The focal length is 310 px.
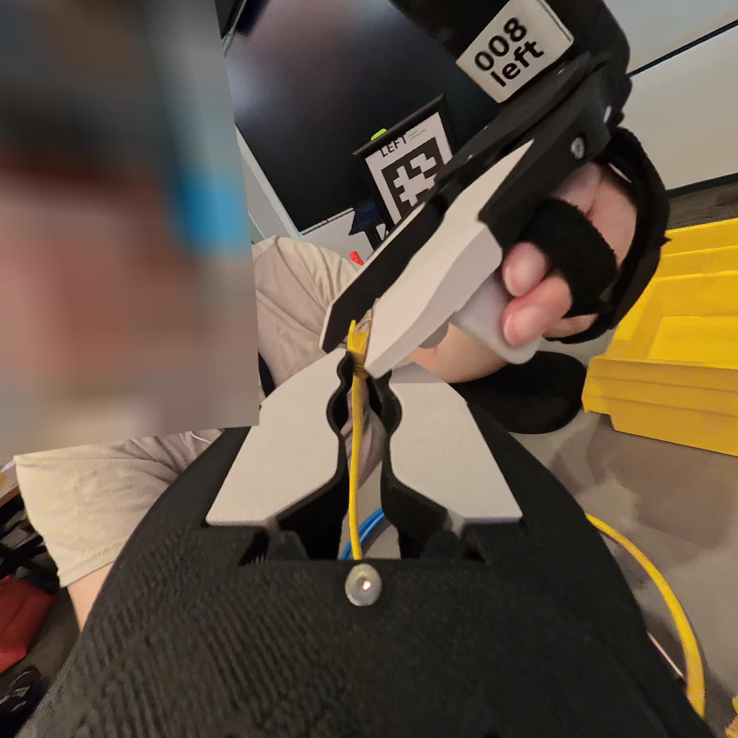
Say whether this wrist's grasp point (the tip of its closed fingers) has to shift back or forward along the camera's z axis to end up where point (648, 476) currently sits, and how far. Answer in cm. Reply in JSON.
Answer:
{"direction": "forward", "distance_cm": 10.9}

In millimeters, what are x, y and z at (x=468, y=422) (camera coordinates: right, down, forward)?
(29, 15, 89)

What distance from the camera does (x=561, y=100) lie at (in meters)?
0.107

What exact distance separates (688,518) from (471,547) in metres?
0.274

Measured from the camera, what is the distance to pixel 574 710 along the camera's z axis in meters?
0.039

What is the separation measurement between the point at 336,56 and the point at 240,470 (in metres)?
1.858

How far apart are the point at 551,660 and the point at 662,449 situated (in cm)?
31.7

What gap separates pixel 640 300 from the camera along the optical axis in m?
0.342

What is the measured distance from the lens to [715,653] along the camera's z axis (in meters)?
0.174

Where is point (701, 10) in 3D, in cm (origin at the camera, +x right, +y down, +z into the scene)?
(168.5, -181.8, 157.0)

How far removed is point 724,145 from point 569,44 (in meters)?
2.781

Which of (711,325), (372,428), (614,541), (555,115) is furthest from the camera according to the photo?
(372,428)

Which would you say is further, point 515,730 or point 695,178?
point 695,178

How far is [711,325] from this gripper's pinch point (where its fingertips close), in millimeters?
411

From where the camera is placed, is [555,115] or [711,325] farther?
[711,325]

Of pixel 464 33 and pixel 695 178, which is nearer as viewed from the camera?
pixel 464 33

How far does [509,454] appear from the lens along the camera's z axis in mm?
79

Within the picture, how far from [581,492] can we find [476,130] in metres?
1.413

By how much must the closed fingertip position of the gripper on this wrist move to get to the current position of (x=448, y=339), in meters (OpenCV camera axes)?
(0.099, -0.029, 0.236)

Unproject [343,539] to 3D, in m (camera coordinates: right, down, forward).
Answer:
(-0.028, 0.189, 0.344)

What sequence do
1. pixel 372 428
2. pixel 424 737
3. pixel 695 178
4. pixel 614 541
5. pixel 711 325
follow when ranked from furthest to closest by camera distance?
pixel 695 178 > pixel 372 428 > pixel 711 325 > pixel 614 541 > pixel 424 737

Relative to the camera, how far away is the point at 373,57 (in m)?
1.248

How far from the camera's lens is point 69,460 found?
0.278 meters

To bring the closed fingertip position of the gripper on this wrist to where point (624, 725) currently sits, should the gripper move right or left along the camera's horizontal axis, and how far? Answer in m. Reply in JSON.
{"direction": "right", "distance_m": 0.033}

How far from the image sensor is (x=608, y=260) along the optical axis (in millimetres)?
103

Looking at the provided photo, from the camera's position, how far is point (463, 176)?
142mm

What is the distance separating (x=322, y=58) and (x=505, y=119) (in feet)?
5.869
